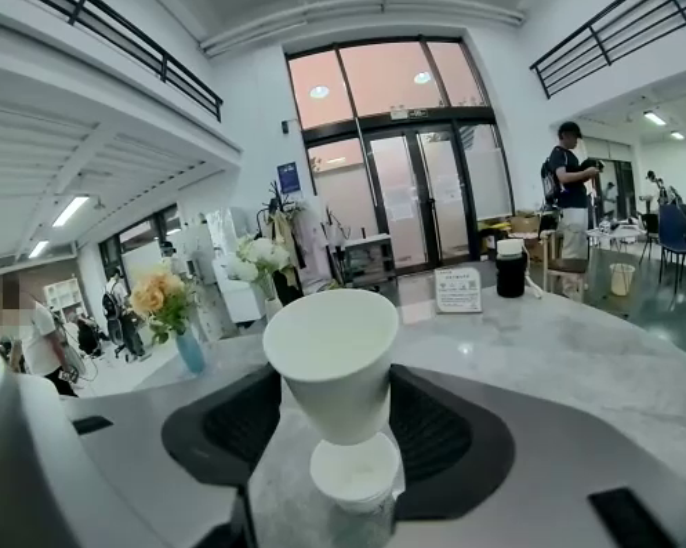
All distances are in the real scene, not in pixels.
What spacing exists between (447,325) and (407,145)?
11.604ft

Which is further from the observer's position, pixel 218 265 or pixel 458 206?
pixel 458 206

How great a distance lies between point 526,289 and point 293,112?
3655 millimetres

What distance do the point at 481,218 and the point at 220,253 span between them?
170.75 inches

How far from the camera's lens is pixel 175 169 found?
100.32 inches

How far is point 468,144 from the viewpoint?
303.1 centimetres

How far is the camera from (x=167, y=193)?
290.1 centimetres

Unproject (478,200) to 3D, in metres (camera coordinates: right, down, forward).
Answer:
(2.413, -1.275, 3.222)

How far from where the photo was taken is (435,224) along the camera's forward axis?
10.807ft

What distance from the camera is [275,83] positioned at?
259.5 cm

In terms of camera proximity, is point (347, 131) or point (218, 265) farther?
point (347, 131)

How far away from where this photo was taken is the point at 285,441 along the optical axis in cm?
25.6

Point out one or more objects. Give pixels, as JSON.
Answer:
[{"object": "empty cup", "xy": [333, 354]}]

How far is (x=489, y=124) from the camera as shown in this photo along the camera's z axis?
2.934 m

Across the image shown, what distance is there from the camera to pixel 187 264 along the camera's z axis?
2.731 metres

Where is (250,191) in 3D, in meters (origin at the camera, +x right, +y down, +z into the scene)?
(-1.452, -1.299, 2.954)

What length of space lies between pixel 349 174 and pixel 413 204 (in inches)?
45.81
